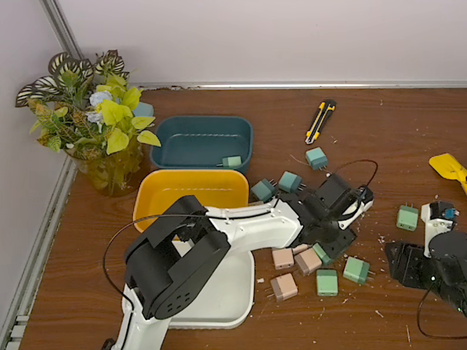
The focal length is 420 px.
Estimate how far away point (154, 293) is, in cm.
49.5
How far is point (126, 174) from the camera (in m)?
1.017
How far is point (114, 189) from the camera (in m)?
1.004
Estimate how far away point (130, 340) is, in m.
0.578
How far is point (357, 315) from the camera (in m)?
0.834
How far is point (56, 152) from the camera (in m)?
0.831
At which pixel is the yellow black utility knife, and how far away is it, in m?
(326, 107), 1.159 m
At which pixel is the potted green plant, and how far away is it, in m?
(86, 112), 0.870 m
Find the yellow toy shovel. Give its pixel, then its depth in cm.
(443, 164), 104.8 cm
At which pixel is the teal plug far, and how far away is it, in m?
(316, 158), 1.044 m
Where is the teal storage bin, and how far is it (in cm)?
(179, 141), 110.0 cm
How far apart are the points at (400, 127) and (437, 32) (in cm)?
26.6
